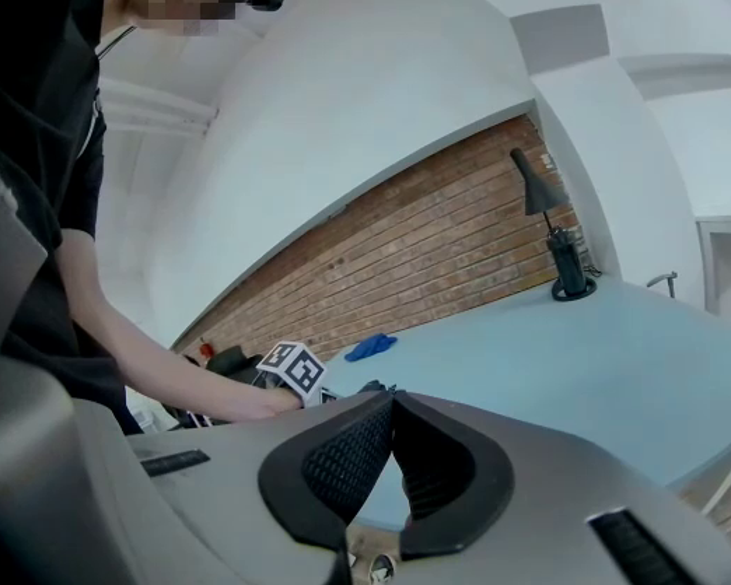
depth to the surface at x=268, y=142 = 1.002 m
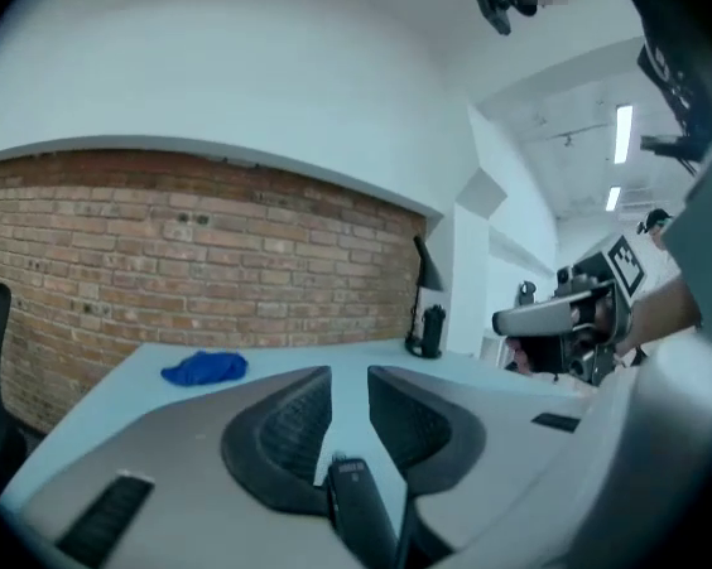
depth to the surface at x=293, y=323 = 0.709 m
